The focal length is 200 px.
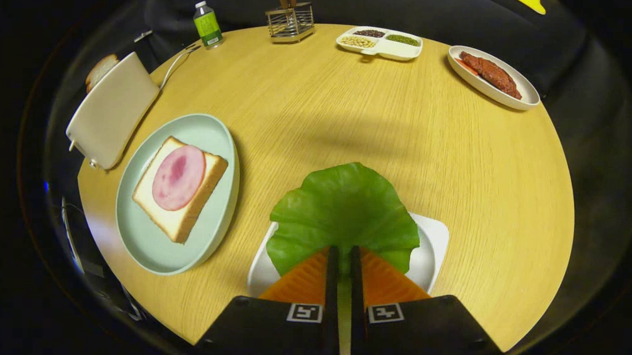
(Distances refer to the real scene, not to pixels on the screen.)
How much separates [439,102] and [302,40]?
0.336 m

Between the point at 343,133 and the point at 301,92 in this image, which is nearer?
the point at 343,133

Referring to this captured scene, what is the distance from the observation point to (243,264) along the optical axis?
16.4 cm

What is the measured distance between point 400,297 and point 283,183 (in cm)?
15.1

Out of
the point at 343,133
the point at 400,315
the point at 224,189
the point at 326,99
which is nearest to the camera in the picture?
the point at 400,315

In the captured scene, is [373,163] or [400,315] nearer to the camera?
[400,315]

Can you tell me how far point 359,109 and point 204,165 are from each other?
186mm

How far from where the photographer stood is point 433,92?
22.9 cm

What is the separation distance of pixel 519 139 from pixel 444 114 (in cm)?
12.9

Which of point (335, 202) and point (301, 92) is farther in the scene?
point (301, 92)

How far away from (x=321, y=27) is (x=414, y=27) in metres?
0.252

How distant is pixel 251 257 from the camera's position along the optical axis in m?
0.166

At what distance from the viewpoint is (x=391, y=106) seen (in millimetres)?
224

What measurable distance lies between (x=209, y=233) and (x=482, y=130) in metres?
0.338

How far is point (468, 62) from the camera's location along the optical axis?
0.762 ft

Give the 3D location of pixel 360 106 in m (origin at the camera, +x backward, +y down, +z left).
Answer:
(-0.230, -0.099, -0.052)

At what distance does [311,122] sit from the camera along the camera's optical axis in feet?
0.749

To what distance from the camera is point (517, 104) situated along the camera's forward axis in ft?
0.575

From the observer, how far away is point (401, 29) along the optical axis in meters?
0.378

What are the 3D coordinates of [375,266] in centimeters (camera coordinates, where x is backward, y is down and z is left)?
(-11.3, 6.4, -3.5)

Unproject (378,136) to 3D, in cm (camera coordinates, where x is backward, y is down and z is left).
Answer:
(-20.5, -5.0, -6.6)

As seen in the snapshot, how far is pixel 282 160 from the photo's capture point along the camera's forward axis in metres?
0.209

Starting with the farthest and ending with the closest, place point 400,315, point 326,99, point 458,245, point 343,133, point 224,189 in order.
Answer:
point 326,99
point 343,133
point 224,189
point 458,245
point 400,315
